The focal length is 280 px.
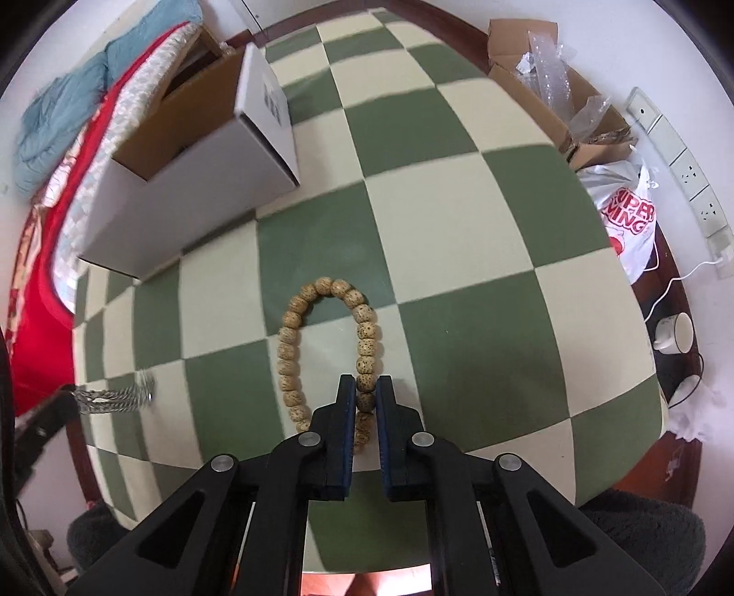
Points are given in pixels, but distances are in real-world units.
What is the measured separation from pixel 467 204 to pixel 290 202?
0.105 m

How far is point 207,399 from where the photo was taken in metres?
0.154

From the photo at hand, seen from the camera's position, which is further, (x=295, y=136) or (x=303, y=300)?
(x=295, y=136)

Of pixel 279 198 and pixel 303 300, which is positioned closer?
pixel 303 300

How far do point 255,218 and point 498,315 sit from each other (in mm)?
154

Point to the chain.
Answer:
[117, 395]

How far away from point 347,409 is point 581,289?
12.9 cm

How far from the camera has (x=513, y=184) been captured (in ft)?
0.436

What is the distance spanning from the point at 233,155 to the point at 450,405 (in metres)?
0.166

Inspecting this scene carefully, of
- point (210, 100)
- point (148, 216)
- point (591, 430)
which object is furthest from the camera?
point (210, 100)

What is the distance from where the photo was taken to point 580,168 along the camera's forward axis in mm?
407

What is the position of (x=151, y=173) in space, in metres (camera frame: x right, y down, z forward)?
(-0.218, -0.141, 0.202)

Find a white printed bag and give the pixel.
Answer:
(629, 225)

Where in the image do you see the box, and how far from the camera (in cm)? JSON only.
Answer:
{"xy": [184, 184], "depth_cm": 12.4}

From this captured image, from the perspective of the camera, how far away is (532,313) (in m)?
0.120

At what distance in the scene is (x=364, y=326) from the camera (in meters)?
0.133

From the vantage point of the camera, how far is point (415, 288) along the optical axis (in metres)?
0.136

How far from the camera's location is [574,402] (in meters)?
0.107

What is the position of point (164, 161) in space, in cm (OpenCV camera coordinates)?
(-19.6, -14.8, 19.6)

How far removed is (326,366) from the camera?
0.457ft
